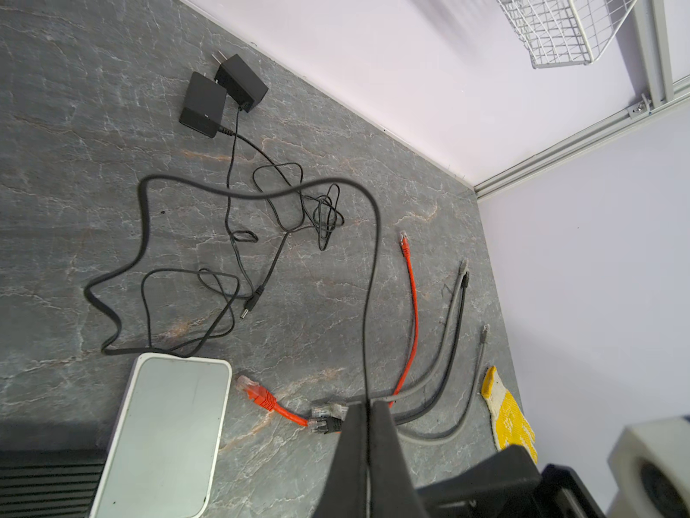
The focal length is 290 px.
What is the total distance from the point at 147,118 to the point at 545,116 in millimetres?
726

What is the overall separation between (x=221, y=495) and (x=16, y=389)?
0.159 metres

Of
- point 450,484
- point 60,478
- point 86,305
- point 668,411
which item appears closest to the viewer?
point 450,484

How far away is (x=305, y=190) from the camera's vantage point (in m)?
0.400

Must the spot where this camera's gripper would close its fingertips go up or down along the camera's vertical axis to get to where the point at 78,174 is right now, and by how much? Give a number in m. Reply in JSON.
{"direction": "up", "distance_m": 0.114}

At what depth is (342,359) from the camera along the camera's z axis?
0.362 metres

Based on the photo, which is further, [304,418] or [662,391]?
[662,391]

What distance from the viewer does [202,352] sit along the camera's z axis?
271 millimetres

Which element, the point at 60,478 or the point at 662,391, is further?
the point at 662,391

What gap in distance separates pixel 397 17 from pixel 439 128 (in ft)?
0.815

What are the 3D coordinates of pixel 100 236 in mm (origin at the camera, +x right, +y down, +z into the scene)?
(-197, -17, 248)

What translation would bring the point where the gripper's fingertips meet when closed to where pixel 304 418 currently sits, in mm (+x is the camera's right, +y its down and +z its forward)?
(-46, 106, 215)

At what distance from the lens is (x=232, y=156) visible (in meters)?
0.342

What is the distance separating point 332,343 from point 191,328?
0.156m

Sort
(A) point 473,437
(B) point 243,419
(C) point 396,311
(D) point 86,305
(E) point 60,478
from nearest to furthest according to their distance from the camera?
(E) point 60,478 < (D) point 86,305 < (B) point 243,419 < (C) point 396,311 < (A) point 473,437

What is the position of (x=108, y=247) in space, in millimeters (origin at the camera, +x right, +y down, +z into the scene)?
(-192, -9, 250)

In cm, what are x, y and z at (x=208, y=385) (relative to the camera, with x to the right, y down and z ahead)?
(-11.1, 9.7, 24.8)

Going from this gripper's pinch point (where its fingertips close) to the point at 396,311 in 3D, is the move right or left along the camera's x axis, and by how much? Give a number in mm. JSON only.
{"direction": "right", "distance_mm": 76}

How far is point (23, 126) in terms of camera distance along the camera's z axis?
0.238 metres

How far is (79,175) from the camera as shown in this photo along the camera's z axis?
25.1 centimetres

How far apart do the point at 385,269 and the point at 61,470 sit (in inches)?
14.82

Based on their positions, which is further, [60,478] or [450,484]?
[60,478]

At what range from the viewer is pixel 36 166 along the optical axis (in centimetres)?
23.6

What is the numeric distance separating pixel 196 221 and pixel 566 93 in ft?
2.311

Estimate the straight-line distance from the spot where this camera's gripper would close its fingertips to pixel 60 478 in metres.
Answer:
0.217

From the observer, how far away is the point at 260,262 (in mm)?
329

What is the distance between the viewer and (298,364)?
32.5 cm
